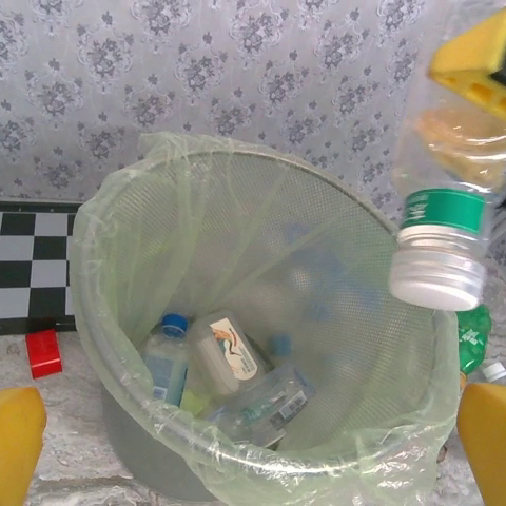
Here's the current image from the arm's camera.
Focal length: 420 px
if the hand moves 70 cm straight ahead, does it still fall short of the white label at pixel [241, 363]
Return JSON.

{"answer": false}

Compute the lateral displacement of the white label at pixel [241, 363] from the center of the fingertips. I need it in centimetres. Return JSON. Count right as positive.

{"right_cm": -0.7}

